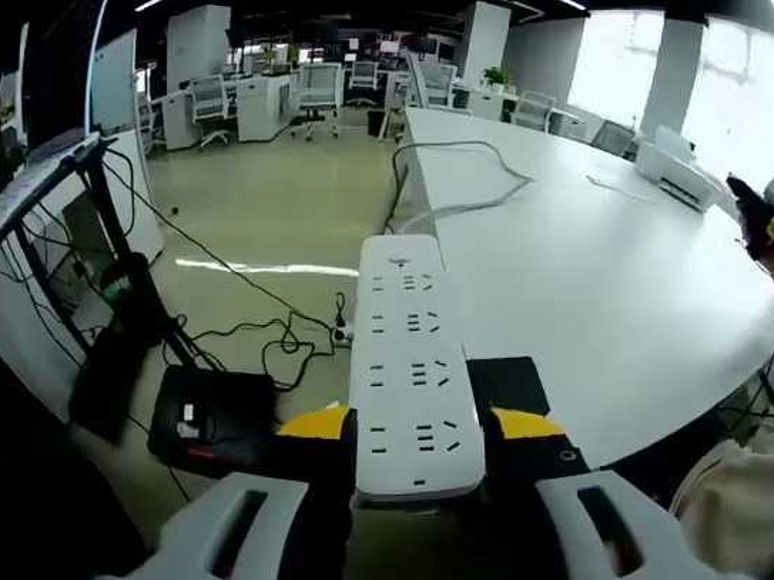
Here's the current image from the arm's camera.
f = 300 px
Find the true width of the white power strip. 7.2 centimeters
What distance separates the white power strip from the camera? 14.8 centimeters
